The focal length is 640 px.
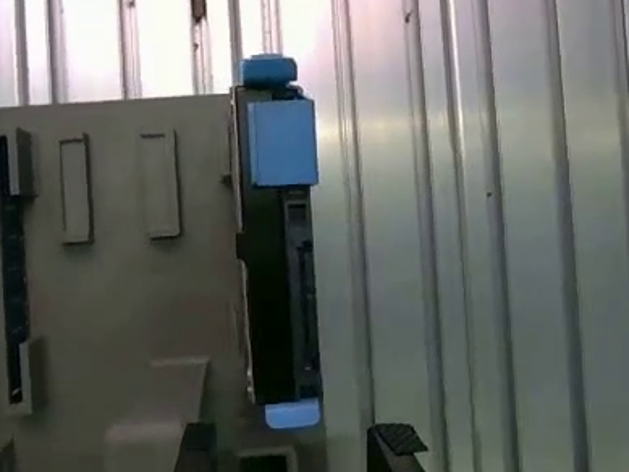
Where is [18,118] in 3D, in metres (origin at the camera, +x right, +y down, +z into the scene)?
(-0.159, -0.063, 0.330)

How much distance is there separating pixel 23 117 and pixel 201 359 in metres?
0.162

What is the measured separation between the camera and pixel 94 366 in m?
0.339

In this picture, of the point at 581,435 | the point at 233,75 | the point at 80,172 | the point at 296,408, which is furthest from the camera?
the point at 581,435

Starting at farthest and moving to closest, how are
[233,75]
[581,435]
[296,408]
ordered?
1. [581,435]
2. [233,75]
3. [296,408]

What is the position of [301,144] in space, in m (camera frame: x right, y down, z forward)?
(-0.004, -0.028, 0.198)

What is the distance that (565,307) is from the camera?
380 mm

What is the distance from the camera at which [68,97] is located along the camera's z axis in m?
0.341

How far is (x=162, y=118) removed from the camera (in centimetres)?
33.8

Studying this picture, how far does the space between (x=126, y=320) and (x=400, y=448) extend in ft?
0.744

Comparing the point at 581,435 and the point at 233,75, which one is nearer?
the point at 233,75

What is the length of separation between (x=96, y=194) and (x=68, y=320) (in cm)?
6.9

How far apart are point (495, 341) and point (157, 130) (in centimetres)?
22.1

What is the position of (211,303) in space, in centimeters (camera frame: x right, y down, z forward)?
(-5.6, 3.6, 34.5)

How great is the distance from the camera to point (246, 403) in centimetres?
35.0

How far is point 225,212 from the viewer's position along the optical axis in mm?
344

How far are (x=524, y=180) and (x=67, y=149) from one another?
0.833ft

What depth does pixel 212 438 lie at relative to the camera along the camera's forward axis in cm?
14.7

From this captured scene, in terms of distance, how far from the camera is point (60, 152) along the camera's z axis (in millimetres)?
324

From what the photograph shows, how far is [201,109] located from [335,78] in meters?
0.078

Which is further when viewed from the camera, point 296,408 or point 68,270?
point 68,270

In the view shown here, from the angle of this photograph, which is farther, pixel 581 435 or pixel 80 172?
pixel 581 435

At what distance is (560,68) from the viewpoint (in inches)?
14.85
